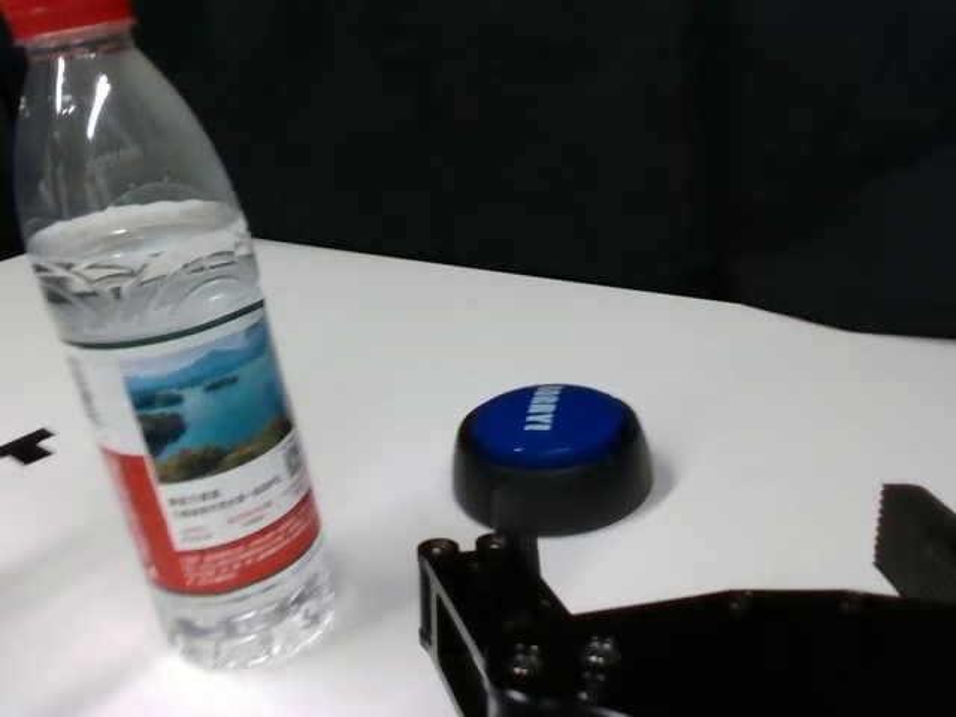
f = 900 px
Question: Ignore everything else; how wide is the button? (Unit: centimetres) Leave out the unit.
Answer: 8.3

Question: Could you estimate how far the button is from the camera? (Unit: centimetres) Leave out the unit.
Answer: 36.3

Question: From this vantage point, how far off is the bottle? (Unit: centimetres) Leave out the unit.
Answer: 26.4

Question: Give an estimate of the distance between the bottle at x=172, y=389 and the button at x=551, y=439. (Unit: centimetres) Leave out the unit.
Answer: 15.5

